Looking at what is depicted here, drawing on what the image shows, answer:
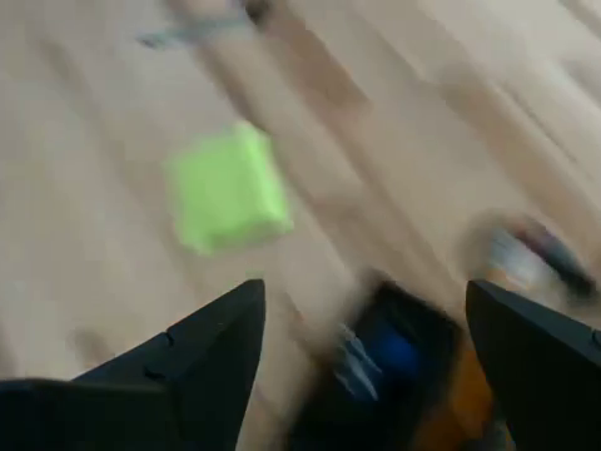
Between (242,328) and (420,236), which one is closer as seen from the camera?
(242,328)

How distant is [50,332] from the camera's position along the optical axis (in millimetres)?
287

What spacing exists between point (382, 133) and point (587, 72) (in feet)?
0.551

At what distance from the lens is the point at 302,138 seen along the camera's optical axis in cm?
30.6

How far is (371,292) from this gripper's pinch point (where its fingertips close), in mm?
165

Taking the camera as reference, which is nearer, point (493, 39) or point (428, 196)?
point (428, 196)

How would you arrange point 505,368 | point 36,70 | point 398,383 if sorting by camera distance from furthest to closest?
point 36,70 > point 398,383 > point 505,368

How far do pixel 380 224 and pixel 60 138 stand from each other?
0.255 meters

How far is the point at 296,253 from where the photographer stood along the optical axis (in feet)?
0.927

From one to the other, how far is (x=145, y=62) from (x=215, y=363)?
330 mm

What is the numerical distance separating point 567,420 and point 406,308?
0.192 metres

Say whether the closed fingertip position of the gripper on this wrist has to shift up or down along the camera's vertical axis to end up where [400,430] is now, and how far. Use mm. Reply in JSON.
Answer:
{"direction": "down", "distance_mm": 101}

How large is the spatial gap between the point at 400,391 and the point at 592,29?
1.038 ft

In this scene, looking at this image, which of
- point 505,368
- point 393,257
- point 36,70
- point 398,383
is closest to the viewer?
point 505,368

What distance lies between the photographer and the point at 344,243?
0.920 ft

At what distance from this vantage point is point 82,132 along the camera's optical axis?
0.329 m

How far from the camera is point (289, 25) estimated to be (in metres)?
0.337

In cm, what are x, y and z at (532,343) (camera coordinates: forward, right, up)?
(7.3, 4.4, -2.2)

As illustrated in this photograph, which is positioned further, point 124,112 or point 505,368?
point 124,112

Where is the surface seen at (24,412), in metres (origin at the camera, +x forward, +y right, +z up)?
(0.037, -0.024, -0.016)

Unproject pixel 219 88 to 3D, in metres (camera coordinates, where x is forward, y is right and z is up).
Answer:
(0.327, -0.063, 0.108)

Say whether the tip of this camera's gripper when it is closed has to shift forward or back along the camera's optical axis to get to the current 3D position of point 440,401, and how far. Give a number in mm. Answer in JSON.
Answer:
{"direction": "forward", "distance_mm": 123}

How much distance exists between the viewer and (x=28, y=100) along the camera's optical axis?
0.344 metres

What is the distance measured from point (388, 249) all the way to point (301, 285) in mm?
64

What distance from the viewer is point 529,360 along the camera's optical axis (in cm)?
7.5

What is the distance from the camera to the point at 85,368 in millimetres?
278

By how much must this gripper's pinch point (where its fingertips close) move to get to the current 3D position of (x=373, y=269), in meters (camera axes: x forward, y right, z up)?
(0.165, 0.031, -0.011)
